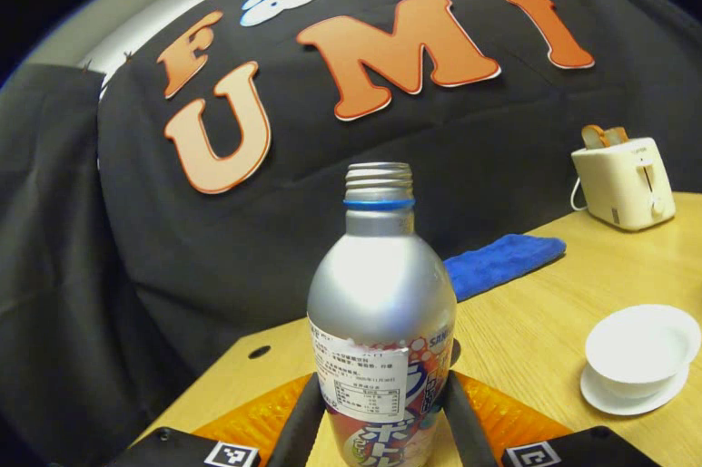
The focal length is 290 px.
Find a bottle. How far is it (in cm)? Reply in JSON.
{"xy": [383, 306], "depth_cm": 9.4}
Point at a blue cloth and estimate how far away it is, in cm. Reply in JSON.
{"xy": [517, 254], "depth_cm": 45.3}
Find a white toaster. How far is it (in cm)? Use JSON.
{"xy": [621, 210], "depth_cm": 35.8}
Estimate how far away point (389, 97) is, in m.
0.480
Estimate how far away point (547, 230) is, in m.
0.545
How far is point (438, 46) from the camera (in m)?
0.432
